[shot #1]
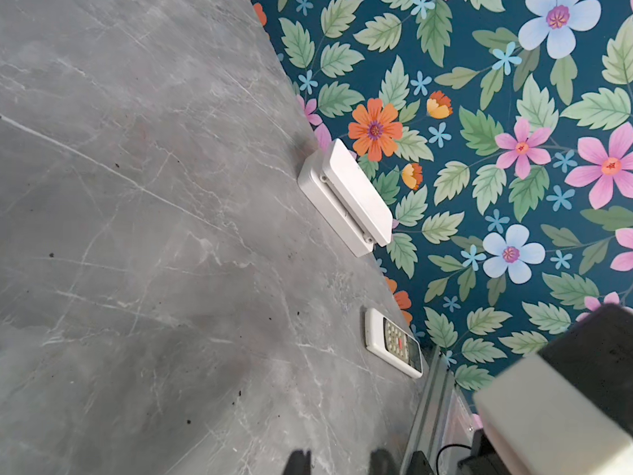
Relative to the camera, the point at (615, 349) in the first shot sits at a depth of eight centimetres.
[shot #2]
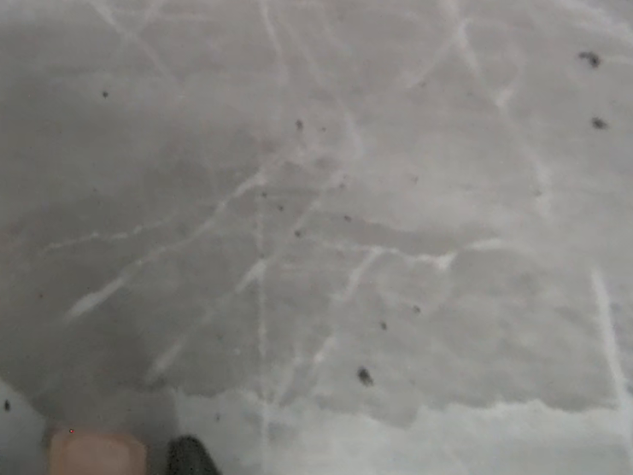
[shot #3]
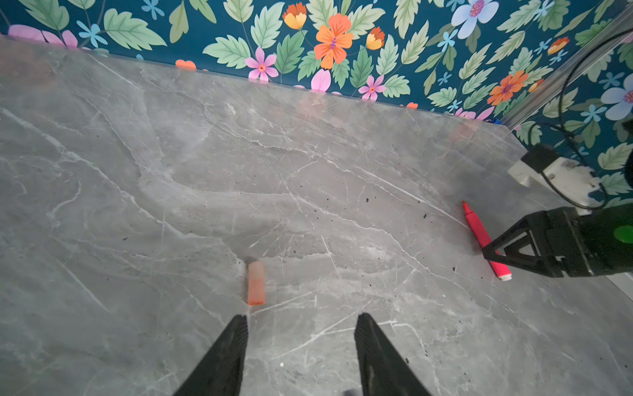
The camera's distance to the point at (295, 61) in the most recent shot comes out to forty-two centimetres.
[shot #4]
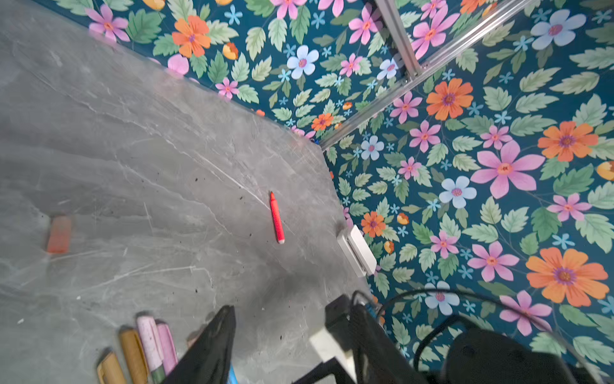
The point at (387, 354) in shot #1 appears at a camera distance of forty-eight centimetres.
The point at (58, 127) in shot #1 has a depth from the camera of twenty-seven centimetres.
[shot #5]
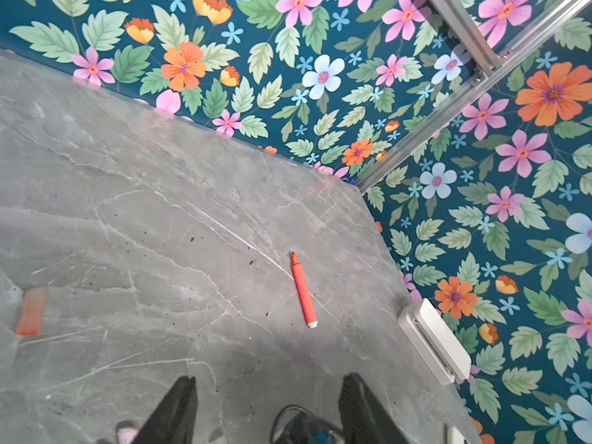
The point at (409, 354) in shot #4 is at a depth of seventy centimetres.
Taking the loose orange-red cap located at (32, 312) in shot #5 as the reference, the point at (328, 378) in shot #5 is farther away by twenty centimetres.
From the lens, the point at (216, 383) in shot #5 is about thirty-three centimetres away.
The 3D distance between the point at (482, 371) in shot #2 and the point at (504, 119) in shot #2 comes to four centimetres.
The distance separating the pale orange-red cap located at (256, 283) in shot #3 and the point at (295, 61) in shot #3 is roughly thirty-eight centimetres.
